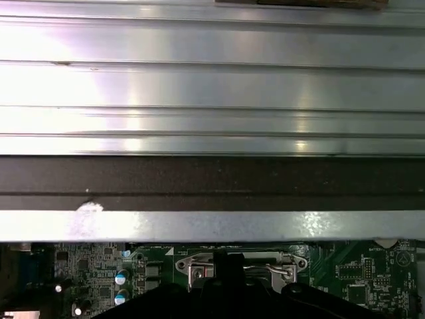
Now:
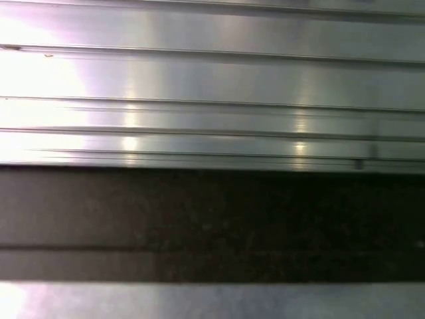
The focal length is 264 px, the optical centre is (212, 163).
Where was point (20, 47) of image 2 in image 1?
[68, 63]
